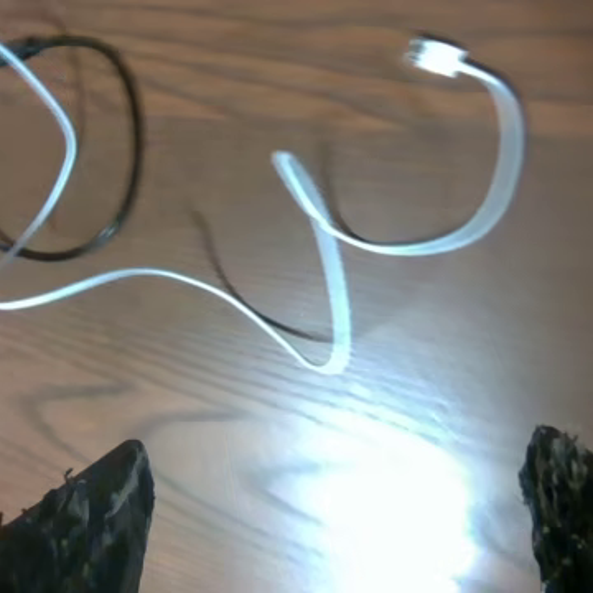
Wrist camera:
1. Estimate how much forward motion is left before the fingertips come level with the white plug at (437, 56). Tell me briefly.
Close to 0.221 m.
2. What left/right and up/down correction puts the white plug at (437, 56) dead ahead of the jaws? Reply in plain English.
0.055 m to the right and 0.069 m up in the gripper's own frame.
